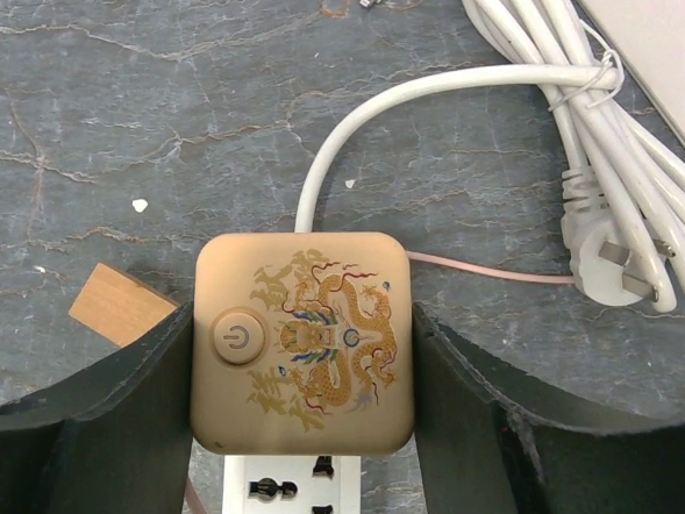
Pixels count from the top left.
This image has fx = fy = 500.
nearer the camera, the spot at pixel (62, 183) or the white socket strip at (291, 492)	the white socket strip at (291, 492)
the small wooden block at (120, 306) camera distance	0.196 metres
estimated depth of the spot at pixel (664, 156)	0.211 metres
camera depth of the tan plug at (302, 352)	0.122 metres
sensor-to-spot at pixel (409, 90) distance	0.221 metres
